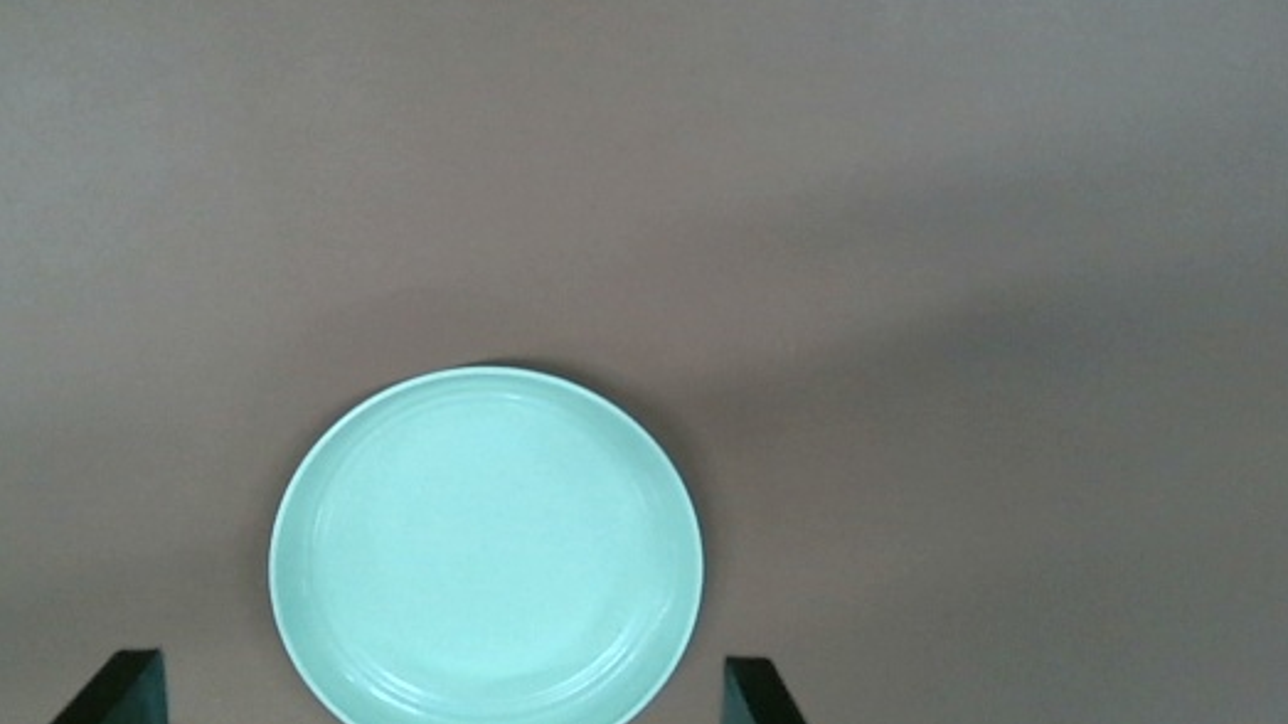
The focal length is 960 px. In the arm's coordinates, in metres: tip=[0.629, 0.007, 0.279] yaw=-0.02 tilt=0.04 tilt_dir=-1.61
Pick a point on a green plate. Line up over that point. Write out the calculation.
Green plate: at (488, 570)
Spot straight below the gripper: (485, 375)
Error right in the image ≈ 0.000 m
Error up in the image ≈ -0.100 m
Image right, in the arm's axes = (cos(yaw), sin(yaw)) = (cos(-0.02), sin(-0.02)) = (1.000, -0.020)
Image up, in the arm's axes = (-sin(yaw), cos(yaw)) = (0.020, 1.000)
Move = error right × image right + error up × image up = 0.000 × (1.000, -0.020) + (-0.100) × (0.020, 1.000) = (-0.002, -0.100) m
Target = tip + move = (0.629, 0.007) + (-0.002, -0.100) = (0.627, -0.093) m
Distance to move = √((-0.002)² + (-0.100)²) = 0.100 m
Lined up before moving (within 0.02 m)? 0.100 ≥ 0.02, so no
